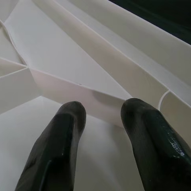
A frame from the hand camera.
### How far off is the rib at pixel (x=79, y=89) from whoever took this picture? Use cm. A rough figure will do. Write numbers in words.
Twelve centimetres

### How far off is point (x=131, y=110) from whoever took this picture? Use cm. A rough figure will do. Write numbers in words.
Nine centimetres

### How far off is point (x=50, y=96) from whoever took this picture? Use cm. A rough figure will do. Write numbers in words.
Thirteen centimetres

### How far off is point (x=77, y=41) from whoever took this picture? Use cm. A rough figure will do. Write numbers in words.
Eighteen centimetres

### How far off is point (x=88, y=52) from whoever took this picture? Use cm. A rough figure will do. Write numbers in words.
Seventeen centimetres

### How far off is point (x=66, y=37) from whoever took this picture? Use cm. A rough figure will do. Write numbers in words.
Nineteen centimetres

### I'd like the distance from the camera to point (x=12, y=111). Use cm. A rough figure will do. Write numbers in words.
Thirteen centimetres

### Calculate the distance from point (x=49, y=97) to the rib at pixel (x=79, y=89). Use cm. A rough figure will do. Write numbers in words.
Three centimetres

